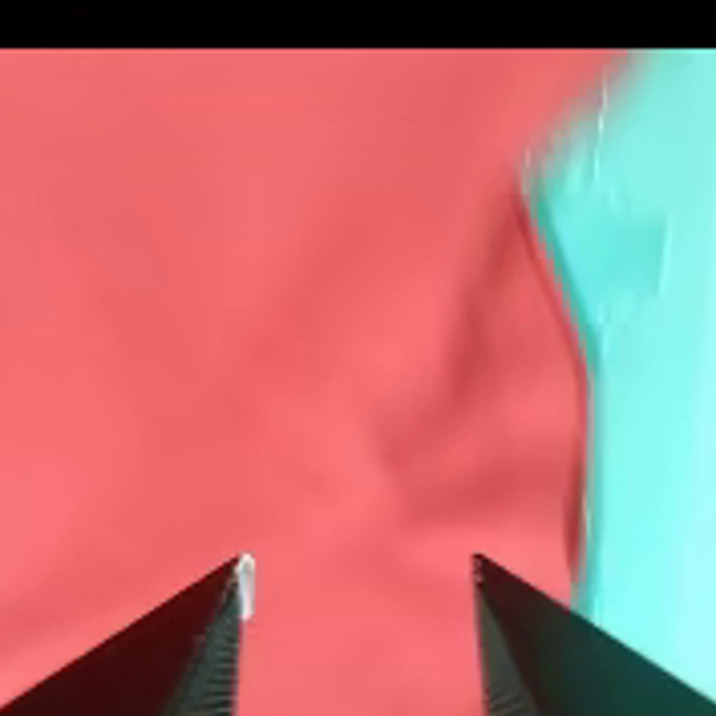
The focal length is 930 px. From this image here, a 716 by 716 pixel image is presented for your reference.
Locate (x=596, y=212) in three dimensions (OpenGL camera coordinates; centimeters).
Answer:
(6.6, 4.0, -26.7)

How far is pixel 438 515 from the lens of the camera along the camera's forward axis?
300mm

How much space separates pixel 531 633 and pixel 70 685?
0.209ft

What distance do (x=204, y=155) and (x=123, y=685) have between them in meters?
0.188

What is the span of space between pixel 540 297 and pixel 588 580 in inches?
3.76

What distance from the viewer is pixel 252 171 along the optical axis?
27.0 cm

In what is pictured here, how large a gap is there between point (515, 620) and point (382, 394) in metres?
0.155

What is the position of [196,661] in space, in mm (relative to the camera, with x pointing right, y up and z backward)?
(-23, -42, -126)

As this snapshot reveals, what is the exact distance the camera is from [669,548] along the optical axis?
294 millimetres

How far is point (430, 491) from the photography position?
11.75 inches

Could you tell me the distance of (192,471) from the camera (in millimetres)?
304

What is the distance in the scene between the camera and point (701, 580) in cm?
29.6

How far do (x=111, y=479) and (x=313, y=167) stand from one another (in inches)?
4.87

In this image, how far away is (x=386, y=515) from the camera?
0.301 m

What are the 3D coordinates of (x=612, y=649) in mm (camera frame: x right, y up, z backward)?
(34, -39, -124)

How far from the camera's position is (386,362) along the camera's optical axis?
287 millimetres

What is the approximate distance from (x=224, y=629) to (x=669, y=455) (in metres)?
0.187

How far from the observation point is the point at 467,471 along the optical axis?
296 mm
